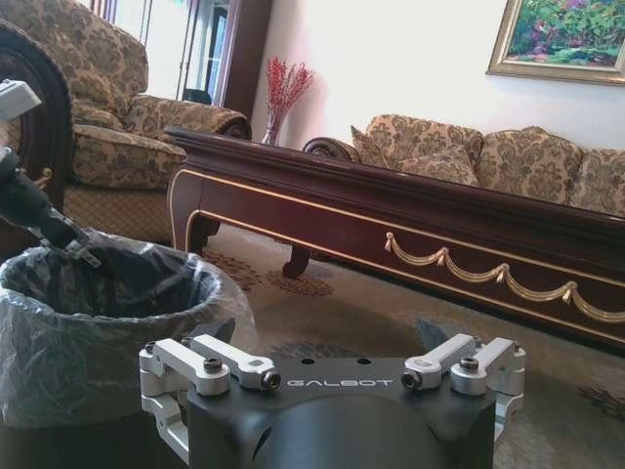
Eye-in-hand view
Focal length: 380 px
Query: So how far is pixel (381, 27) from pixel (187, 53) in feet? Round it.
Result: Looks like 5 ft.
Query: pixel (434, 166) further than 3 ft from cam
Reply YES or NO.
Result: YES
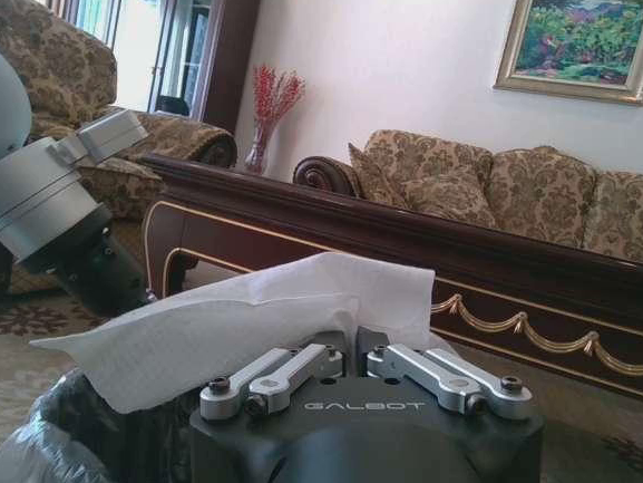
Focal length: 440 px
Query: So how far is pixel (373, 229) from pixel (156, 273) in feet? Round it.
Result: Looks like 2 ft.
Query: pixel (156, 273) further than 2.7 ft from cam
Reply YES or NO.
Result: YES
